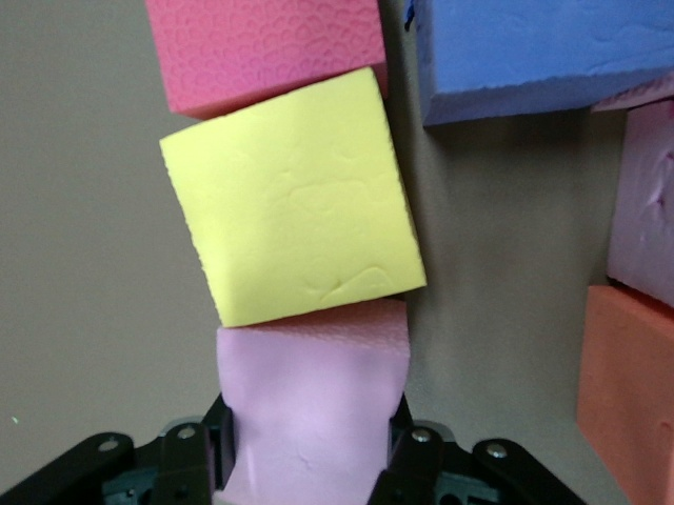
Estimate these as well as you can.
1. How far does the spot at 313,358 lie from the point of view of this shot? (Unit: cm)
12.3 cm.
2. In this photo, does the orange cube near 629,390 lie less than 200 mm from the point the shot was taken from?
Yes.
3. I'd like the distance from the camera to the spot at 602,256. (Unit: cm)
15.8 cm.
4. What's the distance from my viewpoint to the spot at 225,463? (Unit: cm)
12.6 cm.
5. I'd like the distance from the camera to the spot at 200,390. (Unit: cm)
19.6 cm.
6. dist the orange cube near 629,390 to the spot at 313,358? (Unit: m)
0.104 m.
